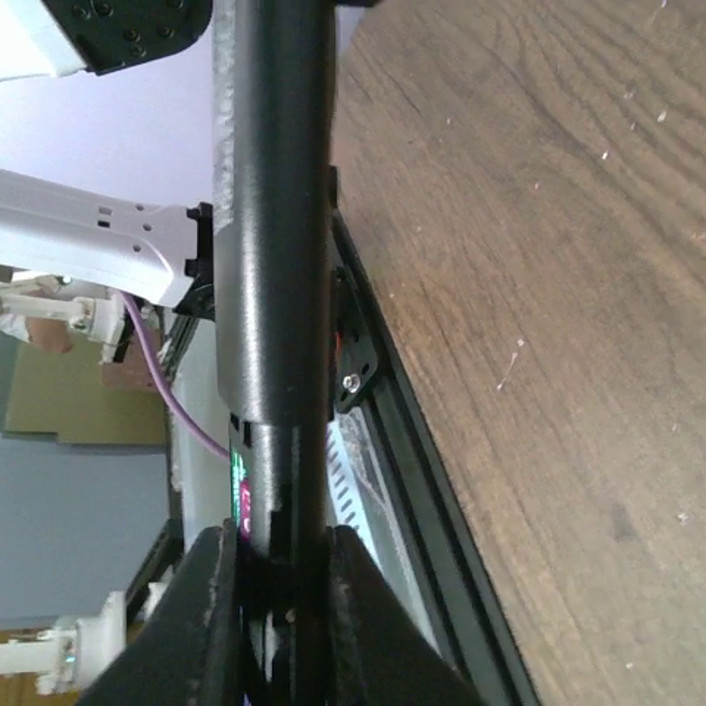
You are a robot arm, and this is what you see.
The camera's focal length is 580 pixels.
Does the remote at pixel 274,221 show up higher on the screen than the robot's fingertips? Yes
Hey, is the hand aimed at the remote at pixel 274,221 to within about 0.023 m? No
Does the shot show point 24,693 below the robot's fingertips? Yes
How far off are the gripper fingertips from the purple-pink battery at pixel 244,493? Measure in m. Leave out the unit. 0.023
